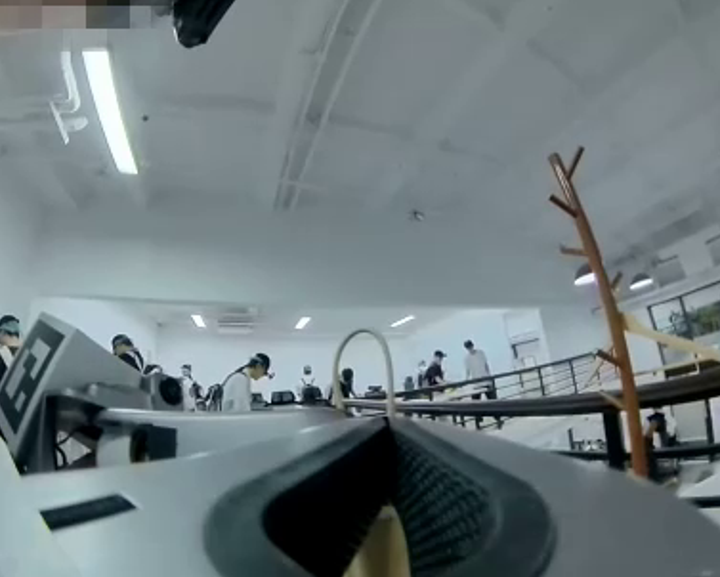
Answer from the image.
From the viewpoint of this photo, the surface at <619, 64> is 1.67 metres away.
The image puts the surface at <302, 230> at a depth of 3.63 metres.
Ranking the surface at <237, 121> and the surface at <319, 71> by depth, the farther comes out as the surface at <237, 121>.
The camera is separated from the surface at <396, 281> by 3.85 metres.
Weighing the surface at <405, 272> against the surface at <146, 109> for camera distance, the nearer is the surface at <146, 109>.
